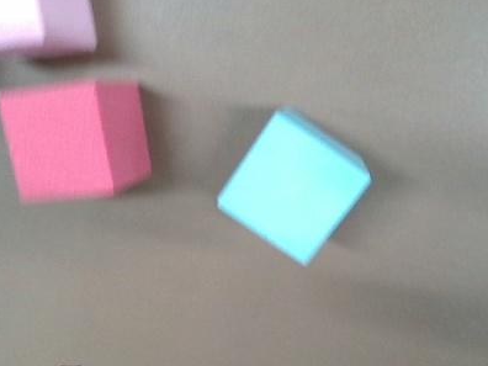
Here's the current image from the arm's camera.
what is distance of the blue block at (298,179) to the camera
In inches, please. Around 9.7 in.
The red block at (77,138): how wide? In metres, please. Looks like 0.079 m.
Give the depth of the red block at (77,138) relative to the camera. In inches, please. About 10.2 in from the camera.
